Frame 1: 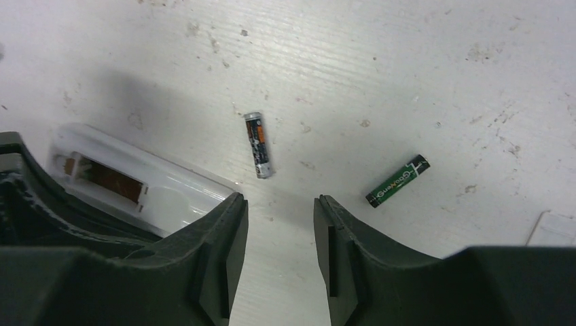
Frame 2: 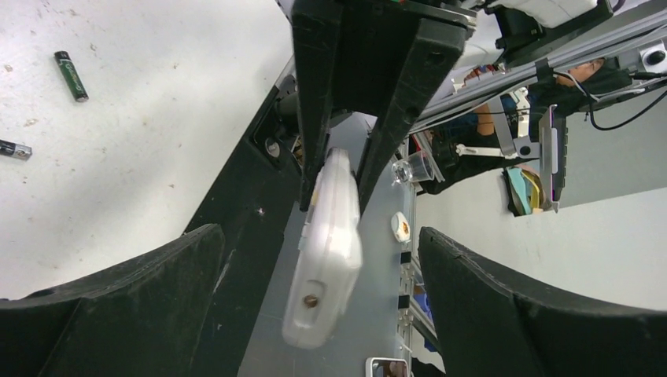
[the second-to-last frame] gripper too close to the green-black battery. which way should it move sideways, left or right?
left

